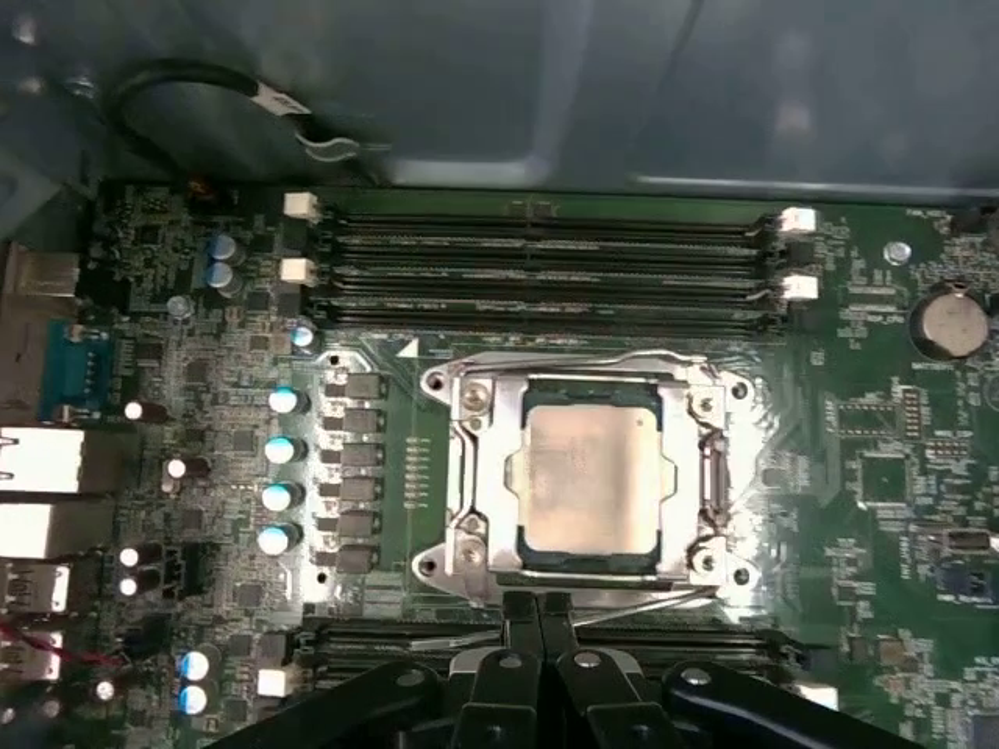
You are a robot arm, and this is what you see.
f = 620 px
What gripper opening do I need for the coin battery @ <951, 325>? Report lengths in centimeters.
about 2.4 cm

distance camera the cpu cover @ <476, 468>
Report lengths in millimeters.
about 184 mm

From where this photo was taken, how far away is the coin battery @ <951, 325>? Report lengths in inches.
about 7.4 in

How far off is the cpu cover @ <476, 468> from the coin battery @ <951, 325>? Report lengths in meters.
about 0.152 m

